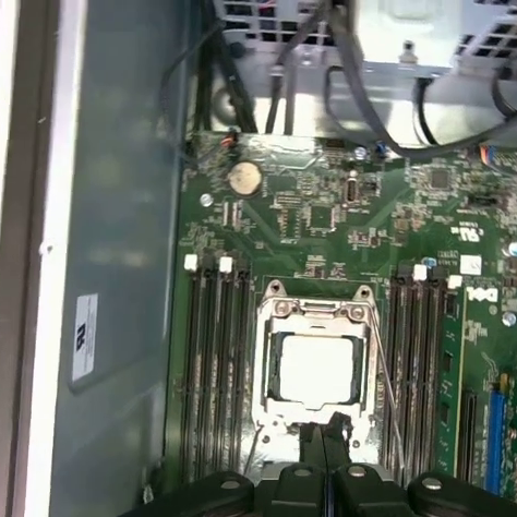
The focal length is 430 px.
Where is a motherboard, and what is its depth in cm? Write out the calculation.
Location: (446, 304)
Edges: (403, 481), (424, 164)
Size in the image = sqrt((424 - 403)^2 + (481 - 164)^2) = 318 px
True size ≈ 20.1 cm
Distance = focal length * true size / size in the image = 430 * 20.1 / 318 = 27.2 cm
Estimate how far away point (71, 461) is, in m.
0.16
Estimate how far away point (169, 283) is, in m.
0.27
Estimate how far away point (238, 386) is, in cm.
27.0
